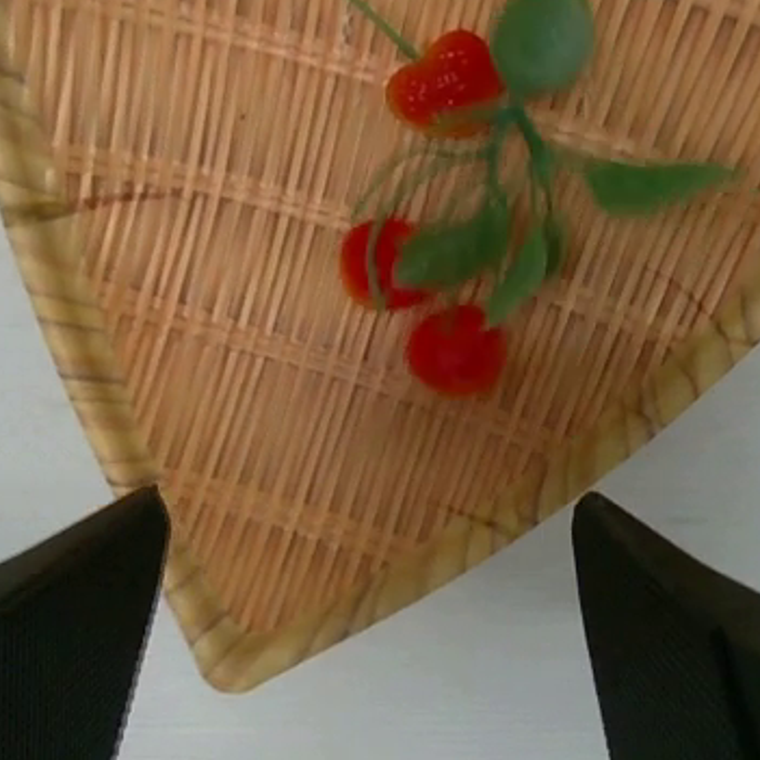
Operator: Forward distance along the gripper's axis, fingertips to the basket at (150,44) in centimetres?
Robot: 11.3 cm.
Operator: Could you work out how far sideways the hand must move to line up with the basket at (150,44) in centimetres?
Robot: 5.5 cm to the left.
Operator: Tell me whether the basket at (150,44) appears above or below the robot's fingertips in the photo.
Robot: Above.
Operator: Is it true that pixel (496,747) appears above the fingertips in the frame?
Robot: No.
